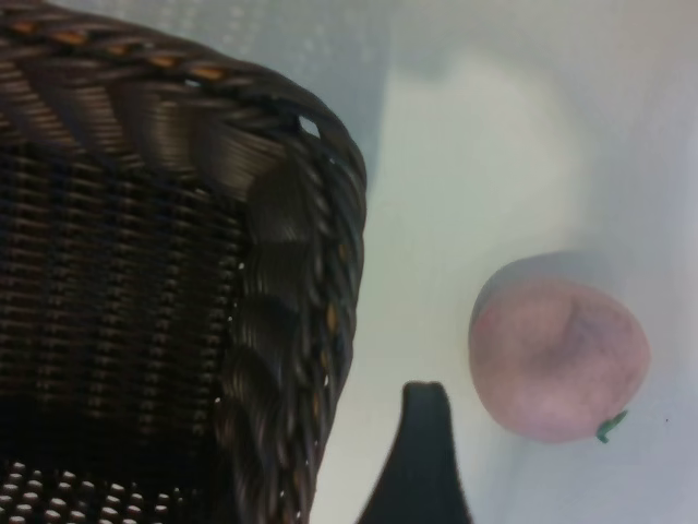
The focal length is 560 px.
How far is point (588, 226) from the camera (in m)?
0.250
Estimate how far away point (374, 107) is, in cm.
24.5
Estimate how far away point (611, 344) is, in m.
0.221
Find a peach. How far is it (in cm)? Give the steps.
Location: (558, 347)
Endpoints: (512, 430), (594, 290)
Span in the image = sqrt((594 - 512)^2 + (430 - 290)^2) = 162 px
True span: about 6.8 cm
Distance = focal length * true span / span in the image = 560 * 6.8 / 162 = 23.5 cm
